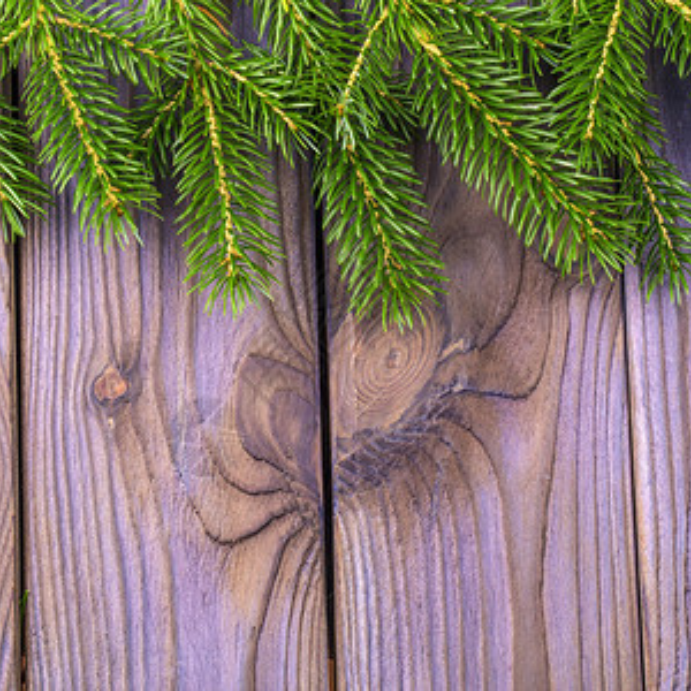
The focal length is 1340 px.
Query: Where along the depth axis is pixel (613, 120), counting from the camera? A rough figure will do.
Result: Maybe 0.42 metres.
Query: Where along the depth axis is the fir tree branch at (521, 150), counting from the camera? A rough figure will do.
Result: Maybe 0.42 metres.
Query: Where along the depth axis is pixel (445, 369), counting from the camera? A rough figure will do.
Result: Maybe 0.47 metres.
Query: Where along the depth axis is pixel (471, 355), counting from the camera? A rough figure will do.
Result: Maybe 0.47 metres.
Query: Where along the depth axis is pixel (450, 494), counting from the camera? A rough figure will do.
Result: Maybe 0.47 metres.
